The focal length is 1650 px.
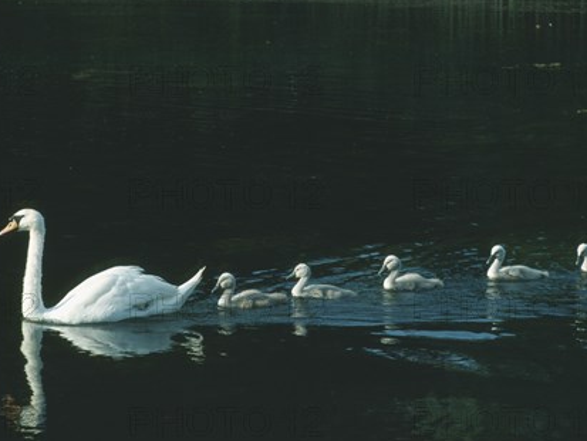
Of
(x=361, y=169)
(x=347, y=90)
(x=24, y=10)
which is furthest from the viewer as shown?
(x=24, y=10)

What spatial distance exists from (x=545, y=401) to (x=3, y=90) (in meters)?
19.5

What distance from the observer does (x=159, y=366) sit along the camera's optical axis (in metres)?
13.6

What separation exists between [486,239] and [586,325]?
3.51 metres

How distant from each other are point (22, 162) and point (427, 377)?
11.2m

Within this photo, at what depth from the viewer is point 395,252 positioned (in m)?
17.6

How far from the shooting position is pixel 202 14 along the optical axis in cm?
4387

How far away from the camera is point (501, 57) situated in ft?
117

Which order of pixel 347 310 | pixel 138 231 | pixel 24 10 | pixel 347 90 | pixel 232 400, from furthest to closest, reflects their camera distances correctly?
pixel 24 10, pixel 347 90, pixel 138 231, pixel 347 310, pixel 232 400

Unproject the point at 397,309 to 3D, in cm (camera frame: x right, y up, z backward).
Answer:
(96, -83, -1533)

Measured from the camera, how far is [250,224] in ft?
63.2

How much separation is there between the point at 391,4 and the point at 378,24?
5.06 metres

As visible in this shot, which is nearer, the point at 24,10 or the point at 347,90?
the point at 347,90

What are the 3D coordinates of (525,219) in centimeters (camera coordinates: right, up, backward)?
(274, 1, -1958)

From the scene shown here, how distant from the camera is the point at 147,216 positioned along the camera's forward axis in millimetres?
19679

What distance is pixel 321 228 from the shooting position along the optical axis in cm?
1898

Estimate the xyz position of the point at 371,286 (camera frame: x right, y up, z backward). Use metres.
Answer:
(0.77, -0.65, -16.20)

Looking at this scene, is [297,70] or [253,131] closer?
[253,131]

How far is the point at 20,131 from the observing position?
85.6ft

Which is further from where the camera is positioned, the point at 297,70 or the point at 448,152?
the point at 297,70

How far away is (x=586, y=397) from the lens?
507 inches

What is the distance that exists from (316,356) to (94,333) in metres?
2.18

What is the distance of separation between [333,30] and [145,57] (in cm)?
696
